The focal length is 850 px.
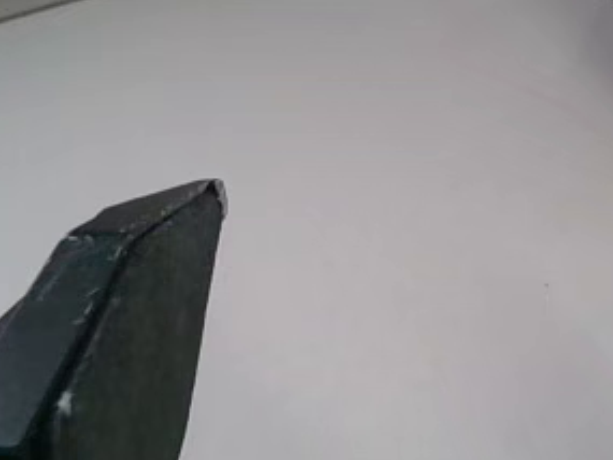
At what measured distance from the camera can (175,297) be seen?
88 millimetres

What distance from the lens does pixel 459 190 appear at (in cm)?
19.2

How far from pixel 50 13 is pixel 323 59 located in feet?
0.24

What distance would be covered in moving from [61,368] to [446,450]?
0.10 meters

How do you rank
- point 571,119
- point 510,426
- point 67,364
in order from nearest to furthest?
1. point 67,364
2. point 510,426
3. point 571,119

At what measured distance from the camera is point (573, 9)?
241mm

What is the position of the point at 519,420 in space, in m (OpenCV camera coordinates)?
(0.039, 0.035, 0.153)

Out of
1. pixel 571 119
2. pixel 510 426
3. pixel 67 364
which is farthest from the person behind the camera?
pixel 571 119

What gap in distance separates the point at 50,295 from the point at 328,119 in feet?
0.46

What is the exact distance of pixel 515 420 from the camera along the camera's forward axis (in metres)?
0.15

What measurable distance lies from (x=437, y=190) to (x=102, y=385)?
131 millimetres

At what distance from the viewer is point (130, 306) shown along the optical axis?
0.249ft

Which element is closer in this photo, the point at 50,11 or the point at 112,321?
the point at 112,321

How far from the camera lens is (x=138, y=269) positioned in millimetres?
79

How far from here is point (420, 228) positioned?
184 millimetres

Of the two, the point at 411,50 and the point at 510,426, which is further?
the point at 411,50

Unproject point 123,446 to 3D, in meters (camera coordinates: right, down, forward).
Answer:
(-0.015, 0.018, 0.075)

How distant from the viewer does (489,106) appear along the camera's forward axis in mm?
212

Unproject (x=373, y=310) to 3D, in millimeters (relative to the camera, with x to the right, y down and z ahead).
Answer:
(13, 16, 169)

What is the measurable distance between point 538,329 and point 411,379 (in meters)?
0.03

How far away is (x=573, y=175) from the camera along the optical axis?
0.639 ft

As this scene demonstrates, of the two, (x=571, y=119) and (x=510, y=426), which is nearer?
(x=510, y=426)
